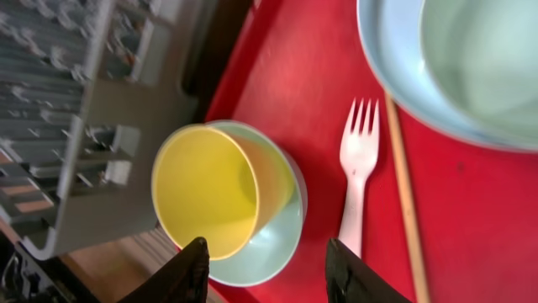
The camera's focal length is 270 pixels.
Please find the distance between the fork and the gripper's fingertips. Report lengths in cm. Roughly is fine. Answer: 12 cm
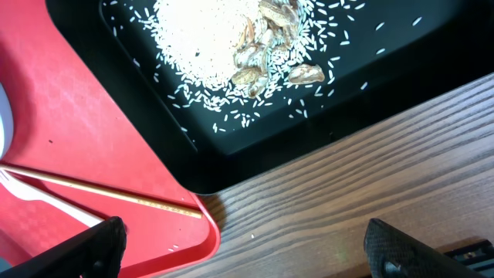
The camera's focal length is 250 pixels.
Please find the distance between the fork and the gripper's fingertips. Report lengths in cm. Roughly is fine. Answer: 32 cm
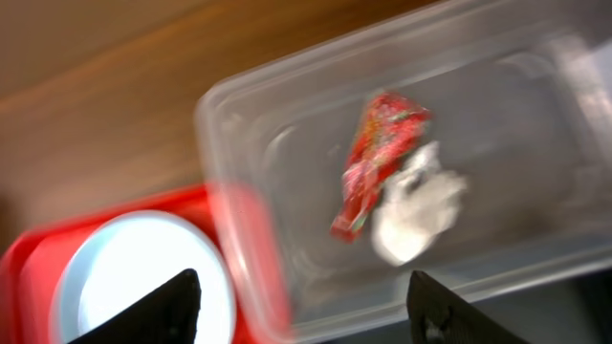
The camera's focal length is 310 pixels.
Please find the distance between the red snack wrapper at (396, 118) and the gripper's fingertips. Report lengths in cm. Roughly is fine. Answer: 23 cm
